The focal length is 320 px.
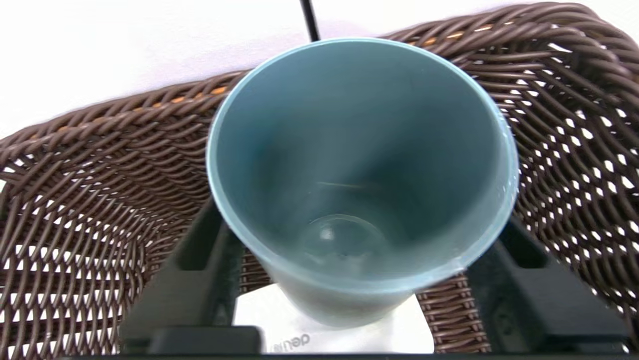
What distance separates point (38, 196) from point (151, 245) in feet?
0.241

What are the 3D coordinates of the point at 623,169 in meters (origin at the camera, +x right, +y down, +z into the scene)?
(0.122, -0.005, 0.127)

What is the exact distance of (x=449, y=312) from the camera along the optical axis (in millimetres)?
179

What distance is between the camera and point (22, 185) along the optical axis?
16.6 centimetres

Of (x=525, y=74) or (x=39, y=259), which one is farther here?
(x=39, y=259)

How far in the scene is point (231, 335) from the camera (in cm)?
6.0

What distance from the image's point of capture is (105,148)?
16.2 centimetres

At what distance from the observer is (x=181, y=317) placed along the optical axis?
0.069 meters

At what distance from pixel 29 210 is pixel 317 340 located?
0.545 feet

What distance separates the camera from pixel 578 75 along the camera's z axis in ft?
0.437

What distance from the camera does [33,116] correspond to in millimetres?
166

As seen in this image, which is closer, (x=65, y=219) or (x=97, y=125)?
(x=97, y=125)

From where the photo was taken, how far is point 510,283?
78 mm

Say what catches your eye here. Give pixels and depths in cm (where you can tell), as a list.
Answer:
- white case (280, 320): 16.3 cm
- grey-blue cup (350, 300)

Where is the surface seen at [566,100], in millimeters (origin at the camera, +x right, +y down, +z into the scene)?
(111, -36, 142)

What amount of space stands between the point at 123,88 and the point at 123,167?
4.5 centimetres

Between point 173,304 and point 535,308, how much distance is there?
8.0cm
